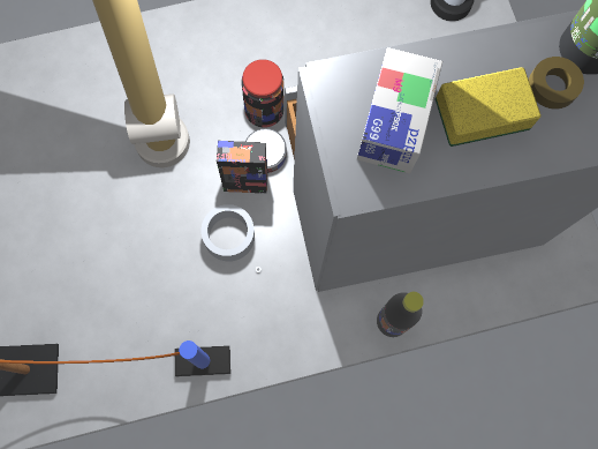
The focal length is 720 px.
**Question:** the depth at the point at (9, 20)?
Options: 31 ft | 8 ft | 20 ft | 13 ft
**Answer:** 8 ft

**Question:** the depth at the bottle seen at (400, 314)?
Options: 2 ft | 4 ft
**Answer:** 4 ft

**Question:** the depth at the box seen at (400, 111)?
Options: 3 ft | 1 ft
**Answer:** 3 ft

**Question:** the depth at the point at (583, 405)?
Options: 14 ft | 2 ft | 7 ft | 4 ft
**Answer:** 7 ft

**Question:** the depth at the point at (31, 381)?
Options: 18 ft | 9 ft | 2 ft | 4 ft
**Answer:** 4 ft

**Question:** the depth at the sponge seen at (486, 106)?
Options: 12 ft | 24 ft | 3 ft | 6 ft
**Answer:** 3 ft

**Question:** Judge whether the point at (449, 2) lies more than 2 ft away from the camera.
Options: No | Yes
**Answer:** Yes

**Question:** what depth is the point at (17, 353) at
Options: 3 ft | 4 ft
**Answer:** 4 ft

